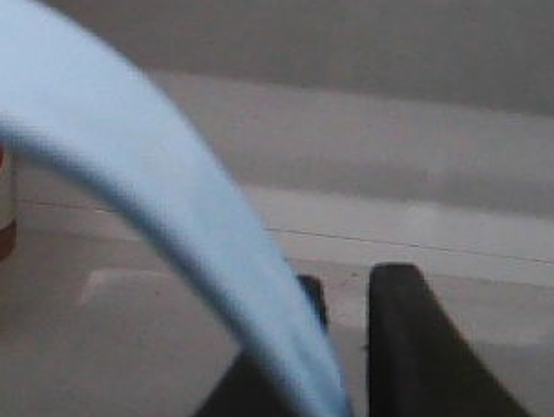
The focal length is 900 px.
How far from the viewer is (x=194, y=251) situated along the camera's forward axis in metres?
0.082

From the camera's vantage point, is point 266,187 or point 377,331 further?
point 266,187

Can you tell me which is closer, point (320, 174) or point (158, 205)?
point (158, 205)

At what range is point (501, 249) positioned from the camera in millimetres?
650

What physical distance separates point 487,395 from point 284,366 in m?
0.019

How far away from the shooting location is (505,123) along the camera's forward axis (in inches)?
23.87

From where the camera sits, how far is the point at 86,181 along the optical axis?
0.076 metres

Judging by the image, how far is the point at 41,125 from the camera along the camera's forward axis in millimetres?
75

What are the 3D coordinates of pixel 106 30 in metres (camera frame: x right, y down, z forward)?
(-0.114, -0.118, 0.601)

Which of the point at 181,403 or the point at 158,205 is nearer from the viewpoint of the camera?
the point at 158,205

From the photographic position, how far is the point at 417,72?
0.596m

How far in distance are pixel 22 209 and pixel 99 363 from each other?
167 millimetres

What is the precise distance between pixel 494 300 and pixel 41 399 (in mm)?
294

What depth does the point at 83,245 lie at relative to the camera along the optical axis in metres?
0.603

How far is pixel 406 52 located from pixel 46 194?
0.265m

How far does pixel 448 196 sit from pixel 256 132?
142mm

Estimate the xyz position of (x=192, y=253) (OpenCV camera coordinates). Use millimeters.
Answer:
(-7, 4, 81)

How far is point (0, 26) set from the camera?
77 mm

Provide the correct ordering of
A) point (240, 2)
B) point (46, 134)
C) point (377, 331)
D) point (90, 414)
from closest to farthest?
1. point (46, 134)
2. point (377, 331)
3. point (90, 414)
4. point (240, 2)

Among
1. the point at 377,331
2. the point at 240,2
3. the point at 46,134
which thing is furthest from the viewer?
the point at 240,2

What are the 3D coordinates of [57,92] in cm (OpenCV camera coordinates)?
(-1.9, -1.0, 7.7)

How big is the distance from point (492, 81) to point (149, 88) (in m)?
0.534

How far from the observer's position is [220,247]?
8.4 centimetres
